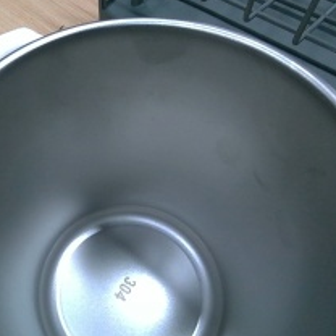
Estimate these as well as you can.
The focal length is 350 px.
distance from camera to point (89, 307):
11 cm
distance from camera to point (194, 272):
12 cm
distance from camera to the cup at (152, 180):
12 cm
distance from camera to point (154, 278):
12 cm
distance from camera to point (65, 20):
25 cm
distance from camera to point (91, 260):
12 cm
